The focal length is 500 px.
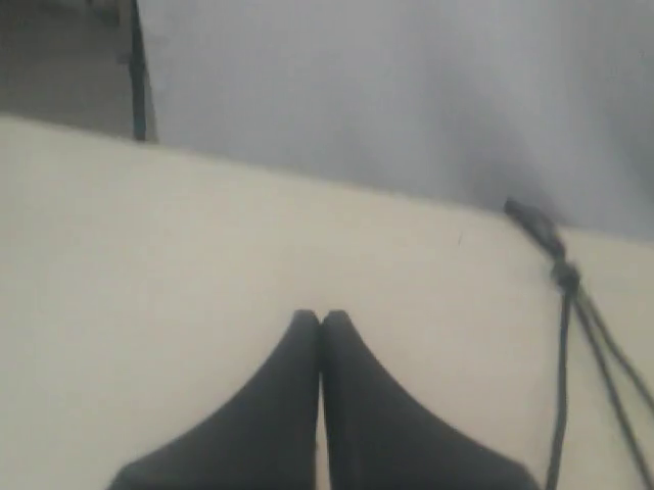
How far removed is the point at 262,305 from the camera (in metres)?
0.447

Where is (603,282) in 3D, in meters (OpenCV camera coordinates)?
(0.319, 0.068, 0.582)

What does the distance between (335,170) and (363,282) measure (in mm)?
388

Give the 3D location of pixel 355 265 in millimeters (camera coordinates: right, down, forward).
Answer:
(31, 45, 518)

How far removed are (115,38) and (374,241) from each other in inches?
100.25

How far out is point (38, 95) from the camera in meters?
2.018

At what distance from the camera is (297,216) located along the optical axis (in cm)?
56.7

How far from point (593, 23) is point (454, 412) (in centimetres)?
56.7

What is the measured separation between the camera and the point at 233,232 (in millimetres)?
522

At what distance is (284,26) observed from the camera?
73.5 cm

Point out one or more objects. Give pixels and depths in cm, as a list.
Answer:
- knot (563, 274): 56.0 cm

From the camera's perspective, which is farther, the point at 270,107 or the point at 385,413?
the point at 270,107

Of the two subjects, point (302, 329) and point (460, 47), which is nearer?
point (302, 329)

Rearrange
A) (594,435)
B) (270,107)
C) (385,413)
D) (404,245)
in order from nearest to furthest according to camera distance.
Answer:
(385,413) < (594,435) < (404,245) < (270,107)

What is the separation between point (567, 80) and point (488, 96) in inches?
4.24

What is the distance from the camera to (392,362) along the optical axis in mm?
424

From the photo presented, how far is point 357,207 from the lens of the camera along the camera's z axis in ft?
1.991

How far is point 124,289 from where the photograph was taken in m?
0.430
